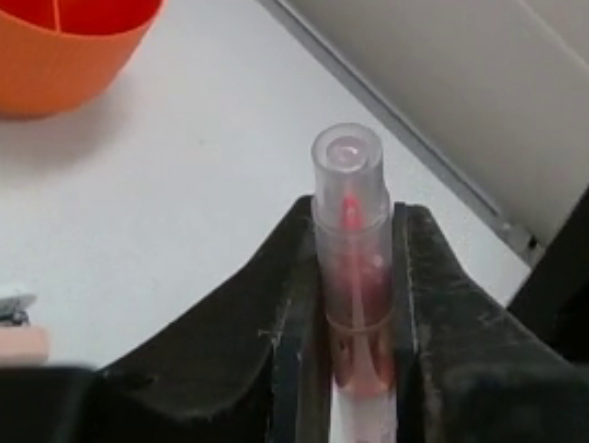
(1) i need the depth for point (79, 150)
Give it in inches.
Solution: 22.5
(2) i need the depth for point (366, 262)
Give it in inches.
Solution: 4.7
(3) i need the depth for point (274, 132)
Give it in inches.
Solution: 26.7
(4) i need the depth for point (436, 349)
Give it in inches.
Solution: 3.3
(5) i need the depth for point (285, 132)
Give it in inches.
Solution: 27.0
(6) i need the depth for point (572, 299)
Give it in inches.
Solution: 8.3
